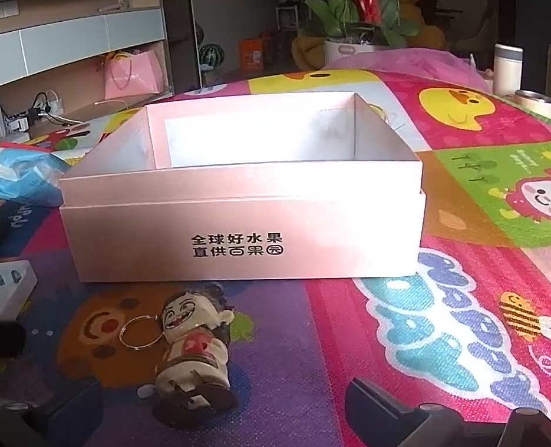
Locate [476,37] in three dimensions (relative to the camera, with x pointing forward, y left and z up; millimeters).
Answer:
(3465, -1855, 1722)

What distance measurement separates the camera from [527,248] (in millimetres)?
325

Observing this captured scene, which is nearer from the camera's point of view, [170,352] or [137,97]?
[170,352]

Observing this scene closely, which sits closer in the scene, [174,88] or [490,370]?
[490,370]

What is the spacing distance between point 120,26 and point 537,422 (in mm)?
2344

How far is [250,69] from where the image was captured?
426.5 cm

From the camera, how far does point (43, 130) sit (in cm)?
177.1

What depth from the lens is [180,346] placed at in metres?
0.163

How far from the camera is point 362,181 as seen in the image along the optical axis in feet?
0.717

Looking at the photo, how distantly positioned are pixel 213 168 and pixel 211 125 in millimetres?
189

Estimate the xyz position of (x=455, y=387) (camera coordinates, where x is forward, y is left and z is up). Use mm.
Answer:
(174, -82, -70)

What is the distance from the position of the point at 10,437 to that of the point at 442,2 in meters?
5.138

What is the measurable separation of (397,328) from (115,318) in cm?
14.6

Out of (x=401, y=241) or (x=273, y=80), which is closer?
(x=401, y=241)

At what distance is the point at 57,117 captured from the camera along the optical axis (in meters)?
1.934

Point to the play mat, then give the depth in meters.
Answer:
(482,305), 0.244 meters

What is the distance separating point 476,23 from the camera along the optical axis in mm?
3665

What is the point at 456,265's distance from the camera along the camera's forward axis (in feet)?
0.931

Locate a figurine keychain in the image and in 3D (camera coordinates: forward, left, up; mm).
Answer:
(196, 353), at (158, 29, -48)

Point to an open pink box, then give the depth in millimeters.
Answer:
(246,235), 230 millimeters
